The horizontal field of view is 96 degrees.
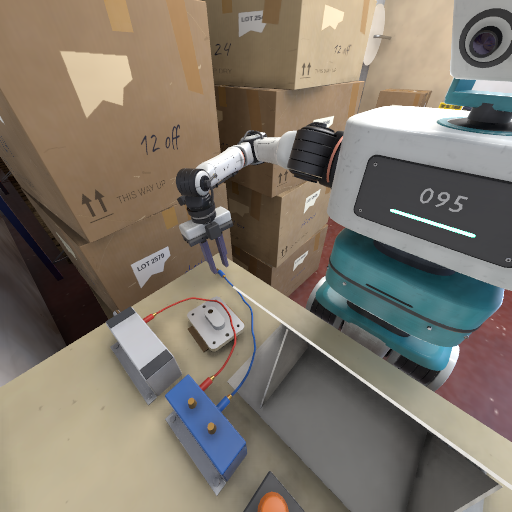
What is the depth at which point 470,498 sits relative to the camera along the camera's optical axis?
24.4 cm

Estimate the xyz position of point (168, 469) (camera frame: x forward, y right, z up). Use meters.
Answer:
(0.383, -0.146, -0.355)

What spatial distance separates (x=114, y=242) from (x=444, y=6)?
11.069ft

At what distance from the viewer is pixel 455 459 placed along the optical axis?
0.302 m

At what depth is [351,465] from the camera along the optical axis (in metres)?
0.384

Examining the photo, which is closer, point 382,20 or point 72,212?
point 72,212

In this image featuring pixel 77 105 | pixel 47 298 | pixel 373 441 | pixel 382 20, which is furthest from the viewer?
pixel 382 20

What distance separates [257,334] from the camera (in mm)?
571

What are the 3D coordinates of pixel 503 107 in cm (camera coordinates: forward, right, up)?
(25.5, 27.4, 16.4)

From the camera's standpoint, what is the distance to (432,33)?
220.4cm

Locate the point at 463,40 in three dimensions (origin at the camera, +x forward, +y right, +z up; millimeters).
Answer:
(223, 201, 209)

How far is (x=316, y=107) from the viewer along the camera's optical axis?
0.985 meters

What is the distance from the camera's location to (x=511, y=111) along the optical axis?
9.88 inches

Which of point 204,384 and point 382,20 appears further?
point 382,20

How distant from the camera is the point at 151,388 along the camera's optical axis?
1.437 feet

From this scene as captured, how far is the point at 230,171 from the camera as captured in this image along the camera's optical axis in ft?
2.034

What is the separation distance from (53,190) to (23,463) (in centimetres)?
54.9

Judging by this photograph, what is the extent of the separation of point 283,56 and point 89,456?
3.764 ft

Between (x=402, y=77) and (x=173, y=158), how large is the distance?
9.960 feet

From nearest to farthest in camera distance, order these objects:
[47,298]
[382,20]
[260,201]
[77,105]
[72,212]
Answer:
1. [77,105]
2. [72,212]
3. [260,201]
4. [47,298]
5. [382,20]

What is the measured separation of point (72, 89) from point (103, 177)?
7.16 inches

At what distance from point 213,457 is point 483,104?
0.575 meters

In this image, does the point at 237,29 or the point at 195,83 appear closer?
the point at 195,83
